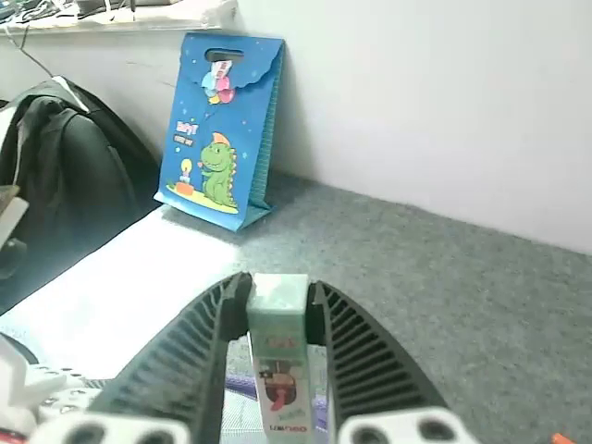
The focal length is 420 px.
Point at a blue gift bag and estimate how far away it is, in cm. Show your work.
Position in the image: (215, 168)
Opposite edges: (211, 221), (225, 36)
Size in the image = √((225 − 211)² + (221 − 36)²) = 186 px
Actual size ≈ 25.2 cm
Distance = focal length × actual size ÷ size in the image = 420 × 25.2 ÷ 186 = 56.9 cm
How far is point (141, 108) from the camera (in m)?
0.81
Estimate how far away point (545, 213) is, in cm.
45.1
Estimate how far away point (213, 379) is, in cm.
8.9
